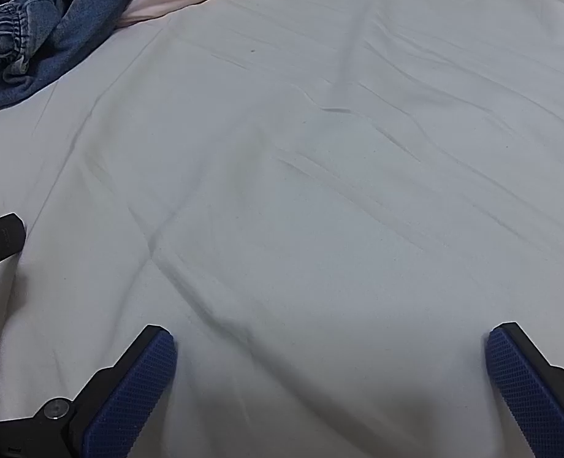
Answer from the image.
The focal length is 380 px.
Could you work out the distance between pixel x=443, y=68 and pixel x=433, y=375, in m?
Somewhere around 0.16 meters.
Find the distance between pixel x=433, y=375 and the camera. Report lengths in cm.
The camera is 9 centimeters from pixel x=433, y=375.
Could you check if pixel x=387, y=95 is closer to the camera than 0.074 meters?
no
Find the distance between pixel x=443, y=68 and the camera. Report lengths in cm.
Roughly 17 centimeters from the viewpoint.
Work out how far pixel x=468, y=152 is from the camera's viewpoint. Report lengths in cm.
13 centimeters from the camera.
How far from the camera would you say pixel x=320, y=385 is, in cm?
About 9 centimeters.
